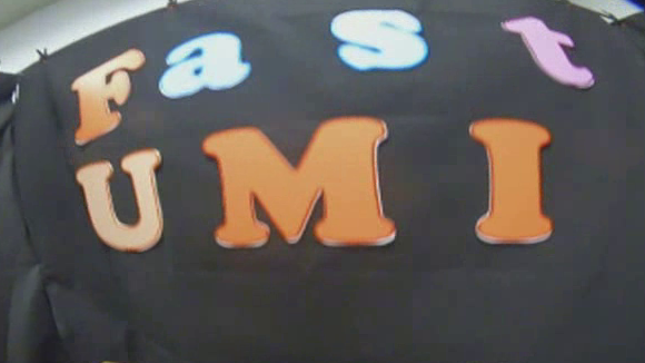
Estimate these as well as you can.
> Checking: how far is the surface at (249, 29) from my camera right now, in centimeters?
76.4 cm.
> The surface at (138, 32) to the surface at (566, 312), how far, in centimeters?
128.0 cm.
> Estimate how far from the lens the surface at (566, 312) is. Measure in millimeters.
606 mm.
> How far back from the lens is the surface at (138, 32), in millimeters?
834 mm.
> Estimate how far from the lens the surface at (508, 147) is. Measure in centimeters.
66.0 cm.
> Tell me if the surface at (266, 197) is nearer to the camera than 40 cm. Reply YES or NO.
NO.
